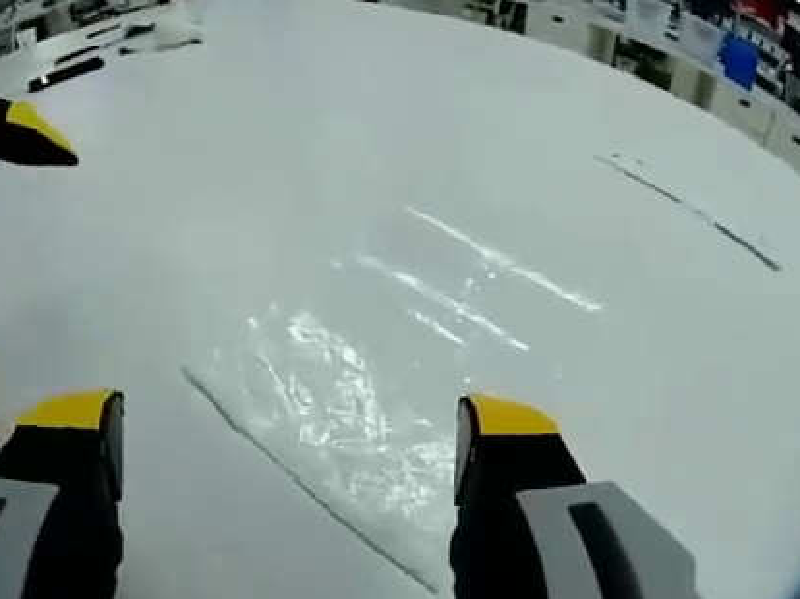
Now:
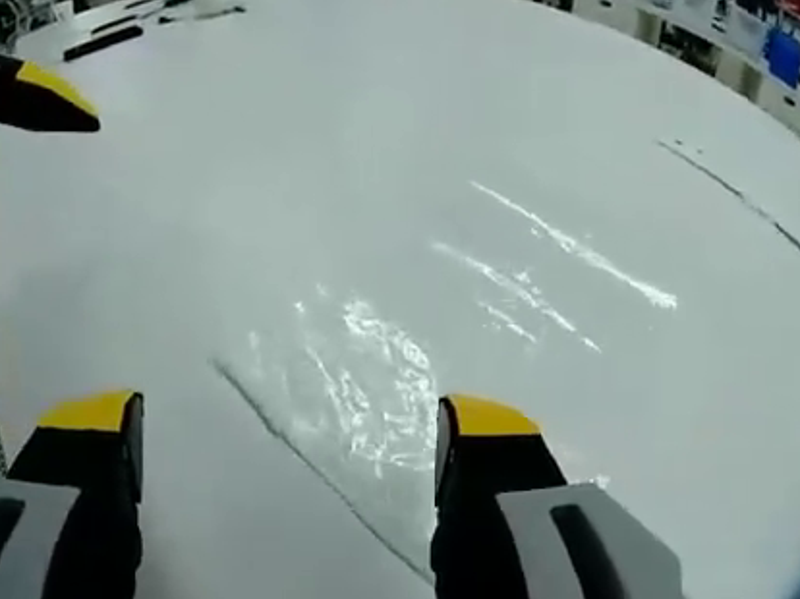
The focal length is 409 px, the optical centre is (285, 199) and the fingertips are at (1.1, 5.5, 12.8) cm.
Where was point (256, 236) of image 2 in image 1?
[216, 260]
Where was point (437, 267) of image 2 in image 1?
[379, 282]
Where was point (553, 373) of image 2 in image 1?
[485, 375]
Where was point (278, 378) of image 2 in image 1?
[237, 382]
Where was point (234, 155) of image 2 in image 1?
[196, 185]
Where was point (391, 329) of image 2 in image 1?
[331, 337]
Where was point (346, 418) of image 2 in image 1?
[294, 412]
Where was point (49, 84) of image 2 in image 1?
[32, 124]
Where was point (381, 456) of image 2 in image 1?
[325, 442]
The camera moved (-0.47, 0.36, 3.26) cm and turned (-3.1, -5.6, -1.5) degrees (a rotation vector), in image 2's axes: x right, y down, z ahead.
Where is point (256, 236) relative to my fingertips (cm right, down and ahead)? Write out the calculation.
Same point in image 1: (216, 260)
Lens distortion: small
Without the rotation = (216, 260) rotated by (3.1, 5.6, 1.5) degrees = (256, 236)
Shift in x = 256 - 256 = 0 px, too small to triangulate
Depth ≈ 24.5 cm
Right of the camera = (x - centre x) * depth / focal length = (256 - 285) * 24.5 / 409 = -1.7 cm
Down from the camera = (y - centre y) * depth / focal length = (236 - 199) * 24.5 / 409 = 2.2 cm
From the fingertips = (right, down, depth) - fingertips = (-1.7, 2.2, 24.5) - (1.1, 5.5, 12.8) = (-2.8, -3.3, 11.7) cm
If I closed now, would that point be between the fingertips? no
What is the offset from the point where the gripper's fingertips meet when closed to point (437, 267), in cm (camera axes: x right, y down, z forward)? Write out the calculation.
Same point in image 1: (379, 282)
Lens distortion: too large to triangulate
Depth ≈ 21.2 cm
Right of the camera ≈ 8.4 cm
Down from the camera ≈ 3.7 cm
From the fingertips = (right, down, depth) - fingertips = (8.4, 3.7, 21.2) - (1.1, 5.5, 12.8) = (7.3, -1.8, 8.4) cm
If I closed now, would that point be between the fingertips? no
